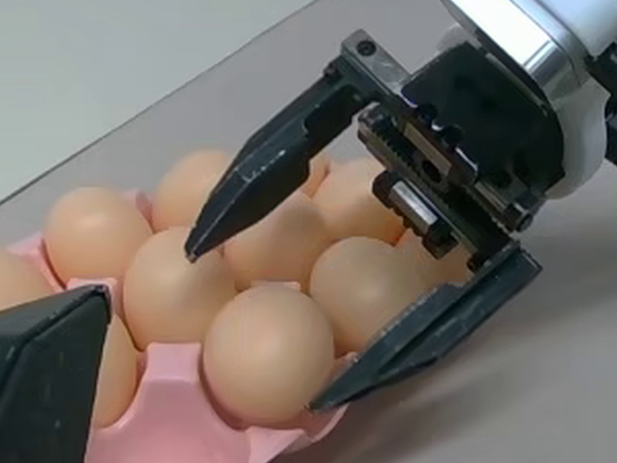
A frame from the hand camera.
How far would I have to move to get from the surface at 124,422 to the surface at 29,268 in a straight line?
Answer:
71 millimetres
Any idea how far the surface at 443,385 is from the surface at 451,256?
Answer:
47 millimetres
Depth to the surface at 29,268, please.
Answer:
277 millimetres
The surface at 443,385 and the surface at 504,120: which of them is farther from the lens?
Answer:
The surface at 443,385
